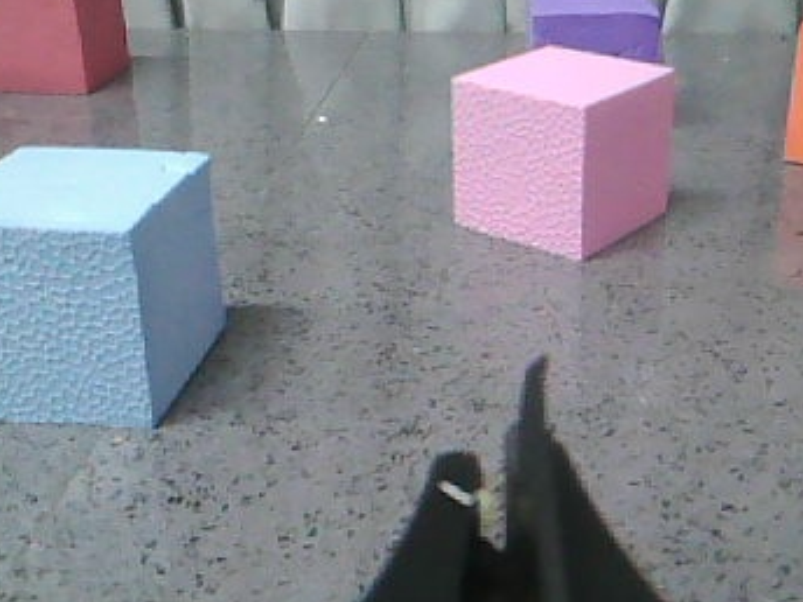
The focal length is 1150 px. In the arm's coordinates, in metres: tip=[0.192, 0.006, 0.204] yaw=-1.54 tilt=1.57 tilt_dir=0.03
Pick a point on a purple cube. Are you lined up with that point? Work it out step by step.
Purple cube: at (589, 22)
Where the gripper would land if lowered vertically: below the picture
Offset right in the picture ≈ 0.042 m
Offset up in the picture ≈ 0.439 m
Picture right, in the arm's axes = (cos(yaw), sin(yaw)) = (cos(-1.54), sin(-1.54)) = (0.031, -1.000)
Picture up, in the arm's axes = (-sin(yaw), cos(yaw)) = (1.000, 0.031)
Move = offset right * picture right + offset up * picture up = 0.042 * (0.031, -1.000) + 0.439 * (1.000, 0.031) = (0.440, -0.028) m
New position = tip + move = (0.192, 0.006) + (0.440, -0.028) = (0.632, -0.022) m
Length of the move = sqrt(0.440^2 + (-0.028)^2) = 0.441 m
Lined up (within 0.02 m)? 0.441 >= 0.02, so no
